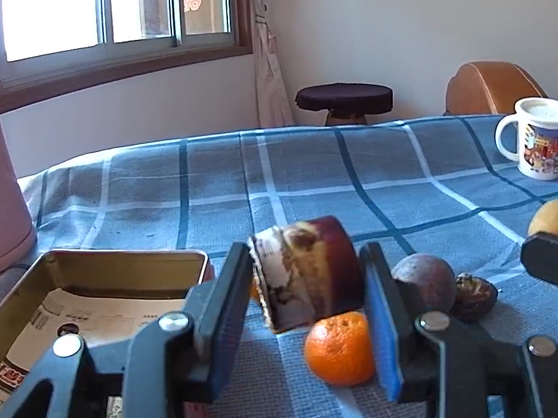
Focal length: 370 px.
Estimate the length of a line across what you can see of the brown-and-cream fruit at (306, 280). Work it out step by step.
True size ≈ 3.1 cm
Edge pixels: (292, 223), (316, 321)
Size in pixels = sqrt((316 - 292)^2 + (321 - 223)^2) = 101 px
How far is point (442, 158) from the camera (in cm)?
48.7
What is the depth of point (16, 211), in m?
0.31
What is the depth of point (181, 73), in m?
1.73
